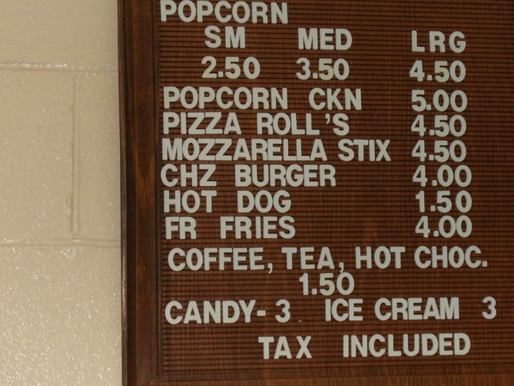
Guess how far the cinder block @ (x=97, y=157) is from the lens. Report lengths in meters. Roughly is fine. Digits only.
1.3
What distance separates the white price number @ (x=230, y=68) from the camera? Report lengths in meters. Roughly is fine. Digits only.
1.3
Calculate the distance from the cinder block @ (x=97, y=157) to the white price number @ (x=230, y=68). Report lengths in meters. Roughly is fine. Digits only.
0.2
